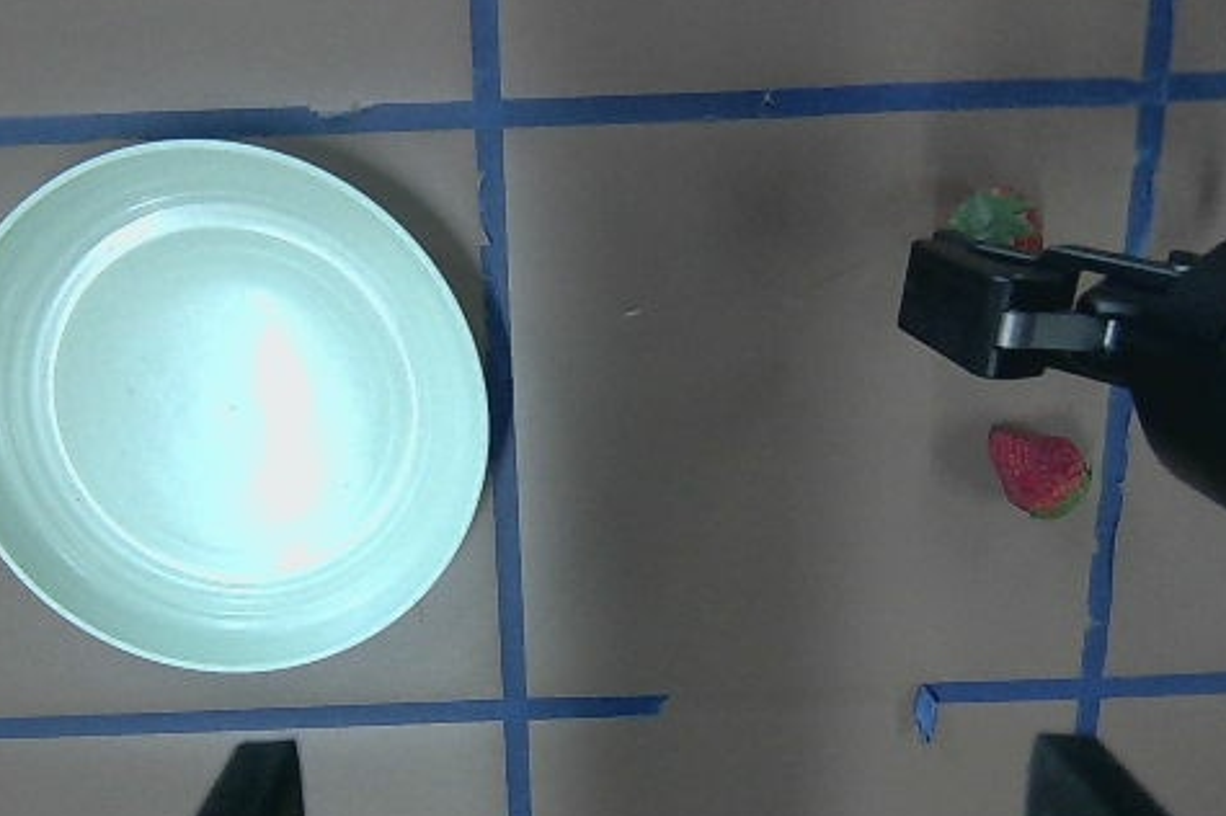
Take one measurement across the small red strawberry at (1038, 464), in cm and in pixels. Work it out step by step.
Physical span ≈ 3.0 cm
Edge pixels: (1028, 512), (1045, 434)
Span in pixels = √((1045 - 1028)² + (512 - 434)²) = 80 px
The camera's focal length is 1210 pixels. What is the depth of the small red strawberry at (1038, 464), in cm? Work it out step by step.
Distance from the camera = focal length × physical span / span in pixels = 1210 × 3.0 / 80 = 45.4 cm
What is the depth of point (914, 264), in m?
0.350
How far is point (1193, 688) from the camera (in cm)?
50.5
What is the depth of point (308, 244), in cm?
43.7
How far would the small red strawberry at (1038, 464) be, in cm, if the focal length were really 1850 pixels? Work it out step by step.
Distance from the camera = focal length × physical span / span in pixels = 1850 × 3.0 / 80 = 69.4 cm
